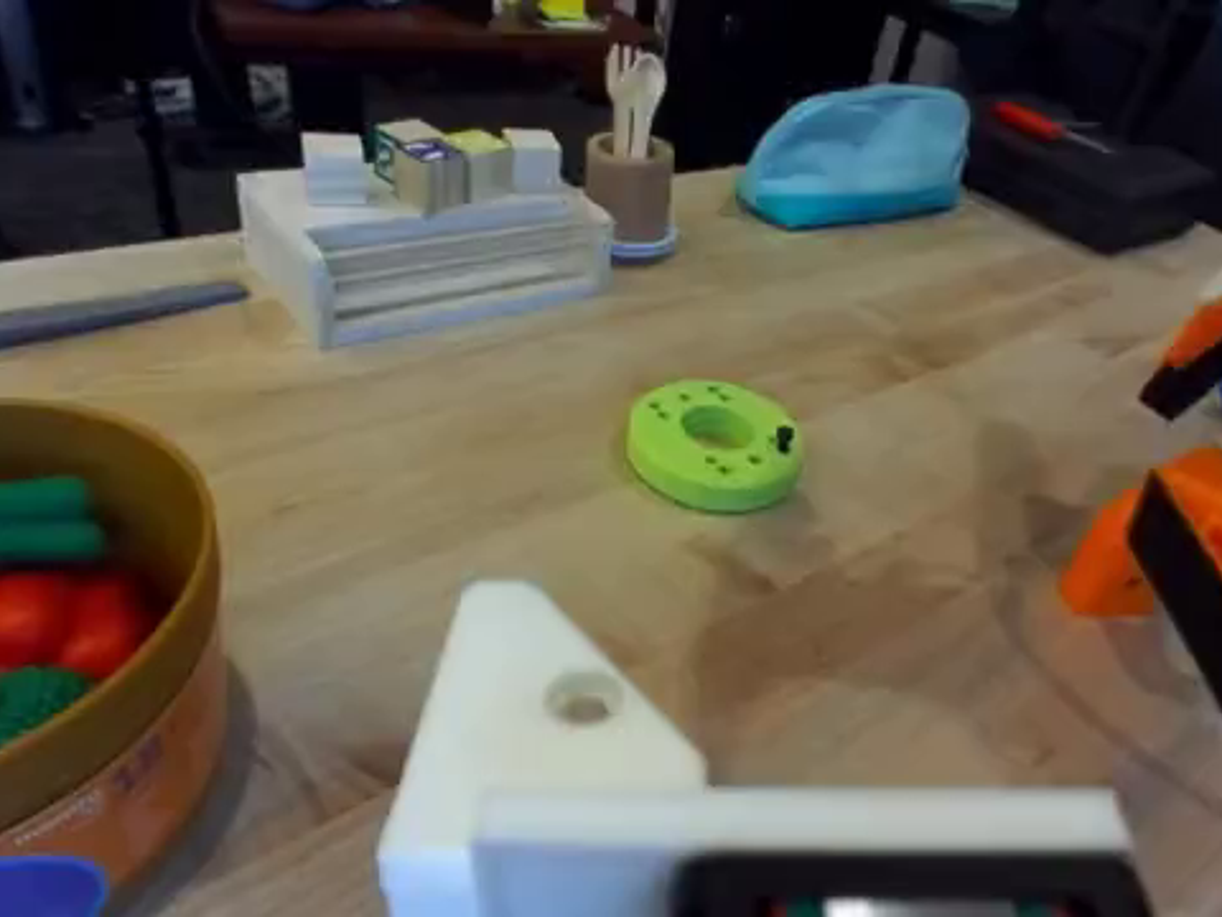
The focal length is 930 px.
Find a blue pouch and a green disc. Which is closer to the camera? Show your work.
Blue pouch: pixel (861, 154), depth ≈ 73.7 cm
Green disc: pixel (714, 436), depth ≈ 48.3 cm
Compare the depths: 48.3 < 73.7
Answer: green disc
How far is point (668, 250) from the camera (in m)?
0.643
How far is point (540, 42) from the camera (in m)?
1.446
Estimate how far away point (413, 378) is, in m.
0.484
